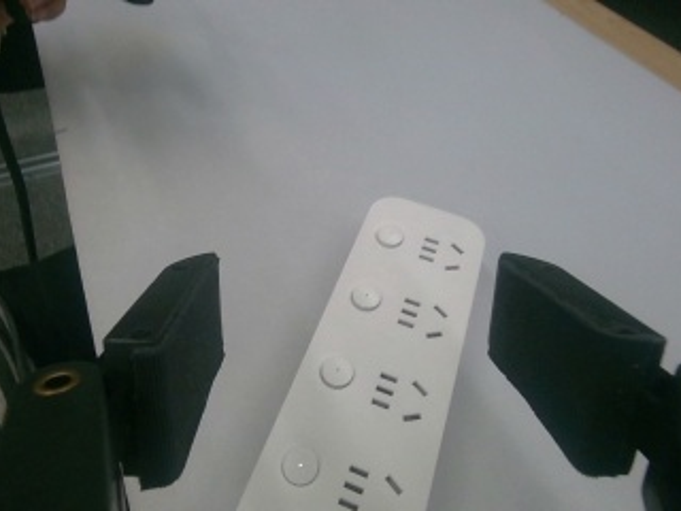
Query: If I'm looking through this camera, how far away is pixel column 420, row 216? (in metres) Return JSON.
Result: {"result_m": 0.269}
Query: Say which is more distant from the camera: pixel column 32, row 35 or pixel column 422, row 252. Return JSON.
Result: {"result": "pixel column 32, row 35"}
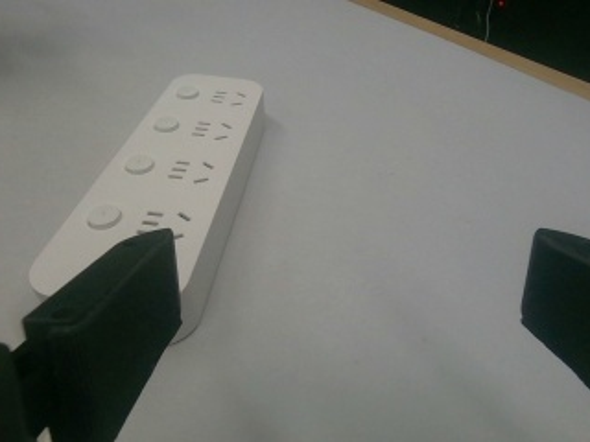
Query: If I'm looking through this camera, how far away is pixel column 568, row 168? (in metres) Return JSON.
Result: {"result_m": 0.308}
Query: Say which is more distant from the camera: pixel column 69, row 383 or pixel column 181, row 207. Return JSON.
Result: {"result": "pixel column 181, row 207"}
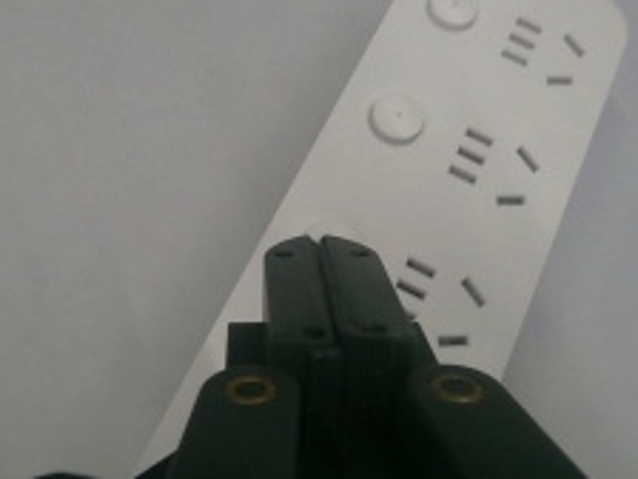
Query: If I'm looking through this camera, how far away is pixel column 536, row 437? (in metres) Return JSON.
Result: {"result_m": 0.065}
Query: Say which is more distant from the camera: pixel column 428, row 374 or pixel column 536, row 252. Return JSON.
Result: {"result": "pixel column 536, row 252"}
